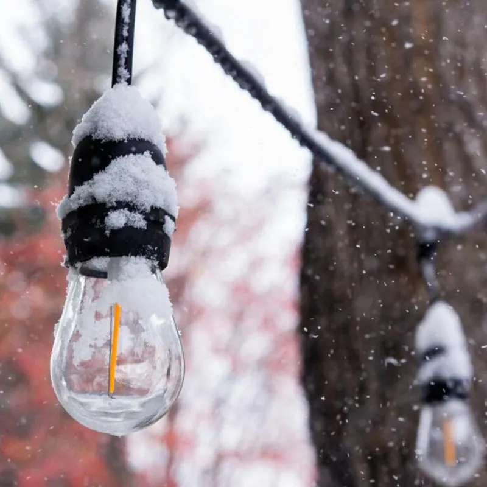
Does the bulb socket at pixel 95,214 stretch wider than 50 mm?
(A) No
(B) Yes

A

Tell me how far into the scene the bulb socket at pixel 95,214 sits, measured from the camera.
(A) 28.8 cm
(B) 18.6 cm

A

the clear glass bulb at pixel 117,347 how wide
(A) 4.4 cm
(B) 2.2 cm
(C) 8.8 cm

A

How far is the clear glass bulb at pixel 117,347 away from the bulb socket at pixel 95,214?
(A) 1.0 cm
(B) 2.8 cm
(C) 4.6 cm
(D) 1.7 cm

C

